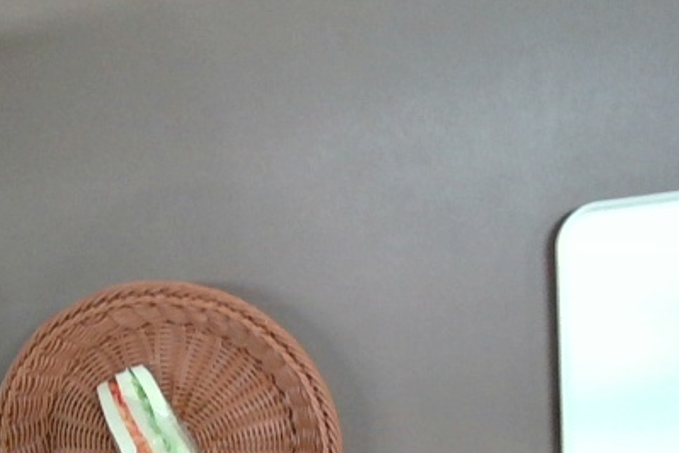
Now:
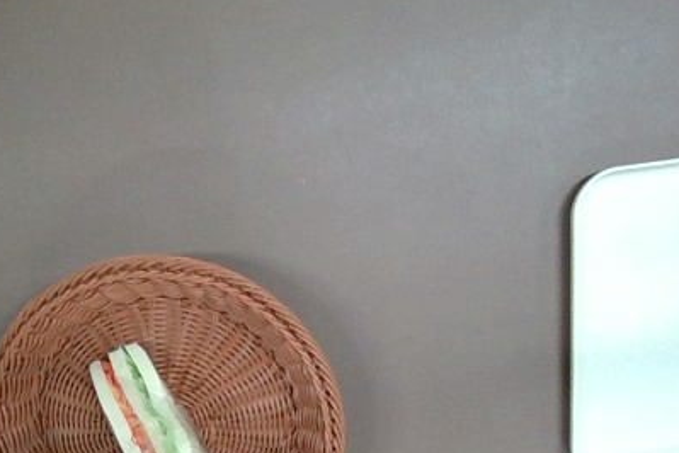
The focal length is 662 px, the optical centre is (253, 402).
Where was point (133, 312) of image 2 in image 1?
[140, 337]
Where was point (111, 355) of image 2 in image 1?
[118, 376]
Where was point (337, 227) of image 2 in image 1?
[334, 257]
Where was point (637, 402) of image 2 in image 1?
[625, 427]
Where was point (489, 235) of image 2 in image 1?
[478, 266]
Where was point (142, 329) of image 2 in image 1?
[148, 353]
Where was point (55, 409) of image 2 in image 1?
[63, 430]
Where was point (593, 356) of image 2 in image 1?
[581, 382]
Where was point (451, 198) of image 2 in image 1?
[442, 231]
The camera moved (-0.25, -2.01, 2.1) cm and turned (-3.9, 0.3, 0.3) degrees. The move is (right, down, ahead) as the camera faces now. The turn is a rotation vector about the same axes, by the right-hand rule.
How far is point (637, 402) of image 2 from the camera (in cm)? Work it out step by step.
Match in image 1: (625, 427)
Lens distortion: small
Without the rotation = (625, 427) rotated by (3.9, -0.3, -0.3) degrees = (620, 380)
Parallax in y = 380 - 402 = -22 px
Pixels from centre = 380 - 402 = -22 px
Depth = (focal length · move down - pixels from centre · move ahead) / parallax = (662 · (-2.01) - (-22) · 2.1) / (-22) = (-1330.62 - (-46.2)) / (-22) = -1284.42 / (-22) = 58.4 cm
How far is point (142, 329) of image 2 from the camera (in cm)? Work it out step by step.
Match in image 1: (148, 353)
Lens distortion: small
Without the rotation = (148, 353) rotated by (3.9, -0.3, -0.3) degrees = (143, 308)
Parallax in y = 308 - 329 = -21 px
Pixels from centre = 308 - 402 = -94 px
Depth = (focal length · move down - pixels from centre · move ahead) / parallax = (662 · (-2.01) - (-94) · 2.1) / (-21) = (-1330.62 - (-197.4)) / (-21) = -1133.22 / (-21) = 54.0 cm
